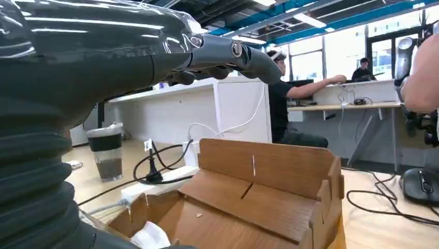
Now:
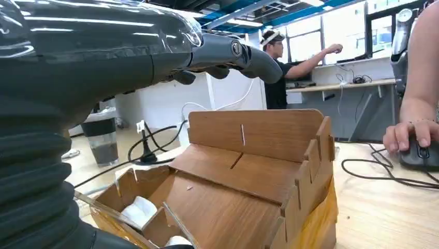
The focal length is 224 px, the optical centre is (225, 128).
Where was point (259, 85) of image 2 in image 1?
[265, 108]
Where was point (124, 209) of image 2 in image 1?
[134, 234]
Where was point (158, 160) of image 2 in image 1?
[164, 179]
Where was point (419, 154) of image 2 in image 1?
[423, 188]
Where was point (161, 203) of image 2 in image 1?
[171, 229]
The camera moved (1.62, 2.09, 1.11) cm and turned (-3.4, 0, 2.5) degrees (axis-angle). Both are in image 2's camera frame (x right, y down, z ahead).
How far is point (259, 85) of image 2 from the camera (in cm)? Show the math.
In image 1: (265, 108)
Lens distortion: small
Corrected for the turn = (265, 108) rotated by (3.4, 0, -2.5) degrees = (264, 93)
Parallax in y = 93 - 85 = 8 px, too small to triangulate
Depth by eye ≈ 64.5 cm
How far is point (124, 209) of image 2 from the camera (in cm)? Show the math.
In image 1: (134, 234)
Lens distortion: small
Corrected for the turn = (134, 234) rotated by (3.4, 0, -2.5) degrees = (141, 222)
Parallax in x = 141 - 124 = 17 px
Pixels from centre = 141 - 225 = -84 px
Depth = (focal length * move right - pixels from centre * move ahead) / parallax = (224 * 1.62 - (-84) * 1.11) / 17 = (362.88 - (-93.24)) / 17 = 456.12 / 17 = 26.8 cm
